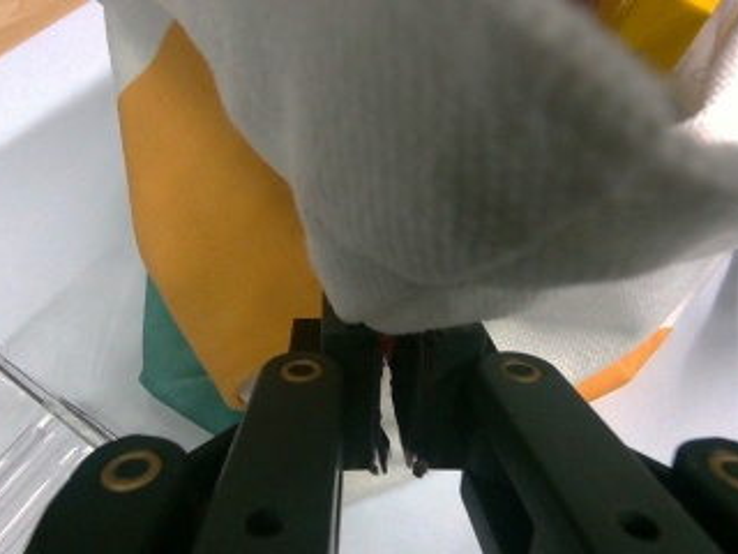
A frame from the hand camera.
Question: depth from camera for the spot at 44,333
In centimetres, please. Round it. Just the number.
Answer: 18

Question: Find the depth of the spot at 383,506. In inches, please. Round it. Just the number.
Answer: 6

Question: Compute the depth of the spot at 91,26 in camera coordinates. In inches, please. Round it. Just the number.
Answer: 10

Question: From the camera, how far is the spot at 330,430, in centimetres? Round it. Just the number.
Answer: 6

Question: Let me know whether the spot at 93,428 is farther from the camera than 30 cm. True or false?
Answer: false

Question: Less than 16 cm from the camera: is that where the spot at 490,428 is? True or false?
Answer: true

